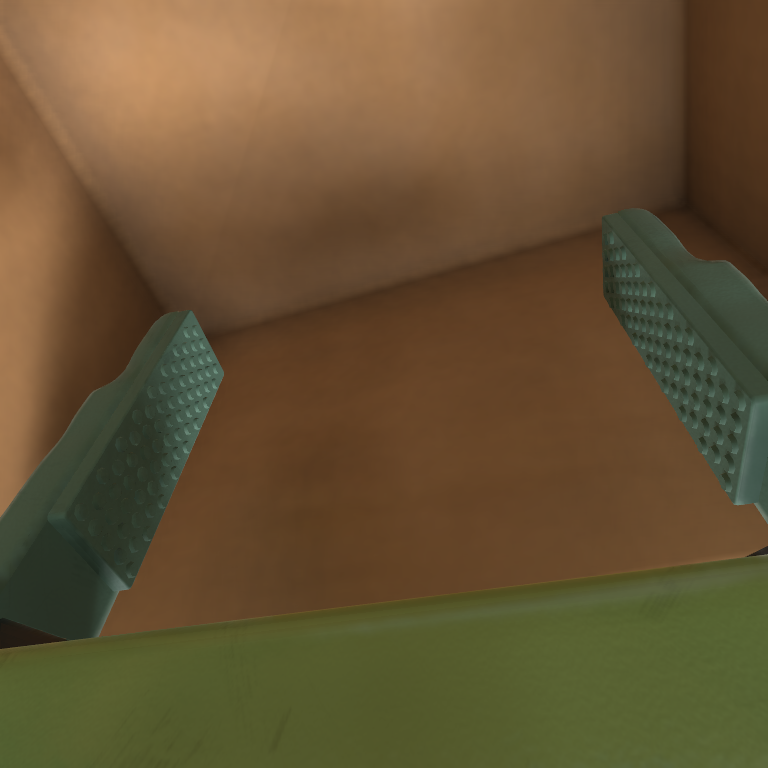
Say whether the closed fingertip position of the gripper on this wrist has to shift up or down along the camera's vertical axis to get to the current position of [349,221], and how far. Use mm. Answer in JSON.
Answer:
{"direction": "up", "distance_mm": 52}

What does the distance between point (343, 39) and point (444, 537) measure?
0.183 metres

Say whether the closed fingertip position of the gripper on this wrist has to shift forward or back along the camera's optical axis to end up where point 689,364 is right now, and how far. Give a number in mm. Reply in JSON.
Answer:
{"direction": "back", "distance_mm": 52}

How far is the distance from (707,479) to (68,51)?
26.0 centimetres

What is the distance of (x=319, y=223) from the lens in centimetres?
25.0

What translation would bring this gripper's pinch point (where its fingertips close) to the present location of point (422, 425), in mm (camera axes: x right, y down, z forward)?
(10, 34, 35)

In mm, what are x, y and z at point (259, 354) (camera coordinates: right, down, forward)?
(-57, -13, 253)

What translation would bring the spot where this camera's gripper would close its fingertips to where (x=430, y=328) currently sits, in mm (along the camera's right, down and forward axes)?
(16, -1, 80)

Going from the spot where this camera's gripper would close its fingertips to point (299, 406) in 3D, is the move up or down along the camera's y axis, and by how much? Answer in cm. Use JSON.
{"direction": "down", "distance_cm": 3.0}

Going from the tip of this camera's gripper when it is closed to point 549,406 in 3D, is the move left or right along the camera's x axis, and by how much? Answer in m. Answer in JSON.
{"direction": "right", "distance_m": 0.048}

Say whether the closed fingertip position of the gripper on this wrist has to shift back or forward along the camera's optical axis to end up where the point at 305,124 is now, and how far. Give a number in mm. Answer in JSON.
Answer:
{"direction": "forward", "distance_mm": 81}

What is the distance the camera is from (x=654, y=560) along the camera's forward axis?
121 mm

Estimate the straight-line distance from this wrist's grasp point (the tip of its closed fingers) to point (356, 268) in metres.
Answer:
0.124

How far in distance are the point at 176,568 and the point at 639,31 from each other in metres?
0.243

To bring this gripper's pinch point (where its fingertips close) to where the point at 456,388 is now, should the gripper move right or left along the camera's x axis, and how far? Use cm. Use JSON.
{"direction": "right", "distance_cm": 2.2}

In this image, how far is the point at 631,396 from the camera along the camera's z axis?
0.529 ft

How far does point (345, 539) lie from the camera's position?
153 mm

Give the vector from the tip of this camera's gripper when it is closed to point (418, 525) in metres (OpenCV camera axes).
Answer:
(0.007, 0.059, 0.004)

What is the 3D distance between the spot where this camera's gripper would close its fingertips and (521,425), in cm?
5.5

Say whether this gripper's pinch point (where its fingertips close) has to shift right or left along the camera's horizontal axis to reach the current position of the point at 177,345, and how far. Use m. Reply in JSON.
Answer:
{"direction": "left", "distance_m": 0.053}
